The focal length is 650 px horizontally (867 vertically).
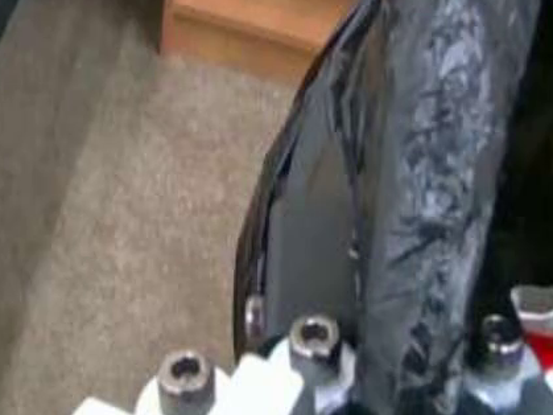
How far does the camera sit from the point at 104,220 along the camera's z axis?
0.70 metres

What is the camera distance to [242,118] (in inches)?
32.82

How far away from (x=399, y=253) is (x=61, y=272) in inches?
24.30

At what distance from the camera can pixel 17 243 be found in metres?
0.66

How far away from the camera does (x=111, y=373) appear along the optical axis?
2.034 ft

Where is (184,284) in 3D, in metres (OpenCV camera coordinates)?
(-0.098, 0.060, 0.688)

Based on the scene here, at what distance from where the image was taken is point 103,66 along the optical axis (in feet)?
2.69

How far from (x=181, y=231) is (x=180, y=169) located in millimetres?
71

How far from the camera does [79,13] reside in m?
0.86

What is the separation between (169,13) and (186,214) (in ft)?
0.71

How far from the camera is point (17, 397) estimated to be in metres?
0.59

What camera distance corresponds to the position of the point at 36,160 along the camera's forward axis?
72.3cm

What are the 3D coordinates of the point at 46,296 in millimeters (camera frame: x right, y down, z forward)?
(-226, 65, 643)

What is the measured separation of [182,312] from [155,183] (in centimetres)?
13.4

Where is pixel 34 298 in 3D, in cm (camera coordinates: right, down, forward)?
(-23.6, 6.6, 63.8)

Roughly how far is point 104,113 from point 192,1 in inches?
6.15

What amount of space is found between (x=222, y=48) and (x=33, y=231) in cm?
31.3

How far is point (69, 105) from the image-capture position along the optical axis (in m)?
0.78
